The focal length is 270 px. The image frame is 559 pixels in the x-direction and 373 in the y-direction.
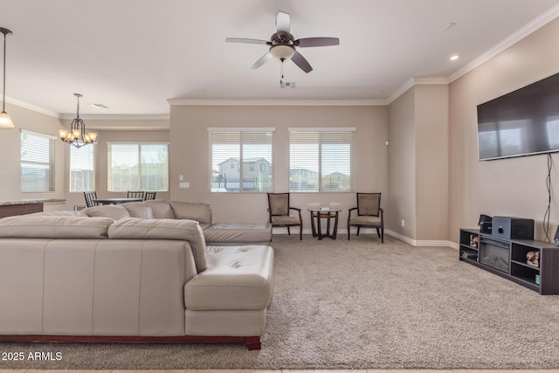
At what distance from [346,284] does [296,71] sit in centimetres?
331

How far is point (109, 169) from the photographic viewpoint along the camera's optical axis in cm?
760

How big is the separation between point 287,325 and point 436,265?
2.60 metres

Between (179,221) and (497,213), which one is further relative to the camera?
(497,213)

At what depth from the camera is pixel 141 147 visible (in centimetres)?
768

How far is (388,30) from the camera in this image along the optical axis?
10.6 feet

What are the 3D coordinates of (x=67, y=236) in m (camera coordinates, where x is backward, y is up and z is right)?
(-1.76, -0.32, -1.38)

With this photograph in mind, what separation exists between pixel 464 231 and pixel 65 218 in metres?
4.56

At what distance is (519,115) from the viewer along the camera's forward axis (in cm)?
321

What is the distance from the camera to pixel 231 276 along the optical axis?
1717mm

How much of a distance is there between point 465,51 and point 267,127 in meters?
3.60

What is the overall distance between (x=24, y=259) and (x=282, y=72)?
3875 millimetres

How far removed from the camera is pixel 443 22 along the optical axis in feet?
10.1

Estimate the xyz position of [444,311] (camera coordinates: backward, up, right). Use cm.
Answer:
(-230, -106, 140)

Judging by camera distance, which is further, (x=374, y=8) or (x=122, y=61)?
(x=122, y=61)

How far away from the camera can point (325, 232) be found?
5848 millimetres

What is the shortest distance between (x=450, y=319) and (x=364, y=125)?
4.48m

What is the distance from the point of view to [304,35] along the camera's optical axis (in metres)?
3.38

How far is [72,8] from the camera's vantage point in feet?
9.17

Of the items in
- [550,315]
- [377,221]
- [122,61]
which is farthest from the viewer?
[377,221]

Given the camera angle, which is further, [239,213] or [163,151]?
[163,151]

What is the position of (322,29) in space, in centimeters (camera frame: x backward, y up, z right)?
(-323, 188, 52)

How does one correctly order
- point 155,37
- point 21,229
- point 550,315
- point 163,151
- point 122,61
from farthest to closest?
point 163,151, point 122,61, point 155,37, point 550,315, point 21,229
